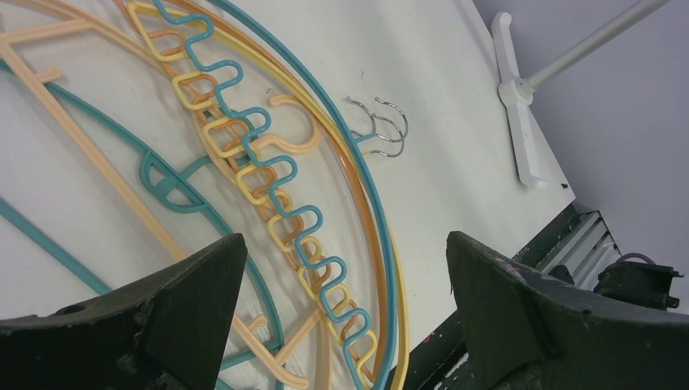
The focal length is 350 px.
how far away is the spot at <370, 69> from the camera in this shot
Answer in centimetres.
45.5 cm
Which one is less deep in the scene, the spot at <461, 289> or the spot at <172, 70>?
the spot at <461, 289>
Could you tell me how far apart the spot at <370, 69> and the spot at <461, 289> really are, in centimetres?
38.3 cm
